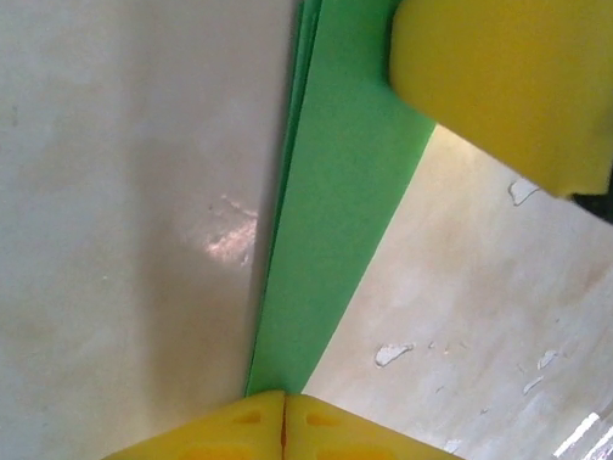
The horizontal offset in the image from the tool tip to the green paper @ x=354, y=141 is 12 mm right.
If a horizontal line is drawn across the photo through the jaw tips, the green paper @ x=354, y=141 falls above it.
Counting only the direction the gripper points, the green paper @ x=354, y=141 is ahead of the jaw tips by 11 mm.
